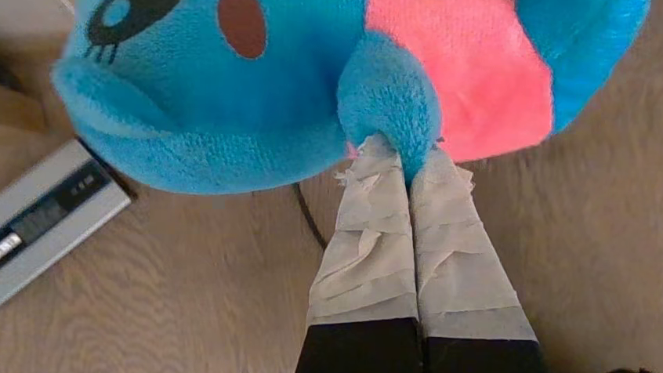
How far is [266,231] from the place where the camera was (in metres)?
0.73

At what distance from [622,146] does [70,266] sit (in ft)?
2.89

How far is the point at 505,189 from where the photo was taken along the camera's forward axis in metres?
0.80

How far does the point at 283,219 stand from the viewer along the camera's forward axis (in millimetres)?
733

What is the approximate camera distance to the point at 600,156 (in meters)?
0.84

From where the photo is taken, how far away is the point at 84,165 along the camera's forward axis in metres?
0.63

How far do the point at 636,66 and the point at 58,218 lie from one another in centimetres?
92.5

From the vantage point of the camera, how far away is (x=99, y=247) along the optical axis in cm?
69.1

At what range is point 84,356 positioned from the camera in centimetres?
69.1

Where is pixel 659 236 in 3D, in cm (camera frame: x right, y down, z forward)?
(58.0, 8.8, 86.9)

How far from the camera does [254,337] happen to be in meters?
0.73

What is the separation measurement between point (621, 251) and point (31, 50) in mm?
947

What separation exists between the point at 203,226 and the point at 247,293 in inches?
4.50

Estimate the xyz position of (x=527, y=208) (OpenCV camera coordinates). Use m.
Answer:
(0.319, 0.035, 0.814)

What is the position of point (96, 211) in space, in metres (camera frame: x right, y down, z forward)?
(-0.292, 0.031, 0.640)

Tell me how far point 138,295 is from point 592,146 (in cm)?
74.9

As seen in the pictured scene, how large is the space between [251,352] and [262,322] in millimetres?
45

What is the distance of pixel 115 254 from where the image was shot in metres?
0.69
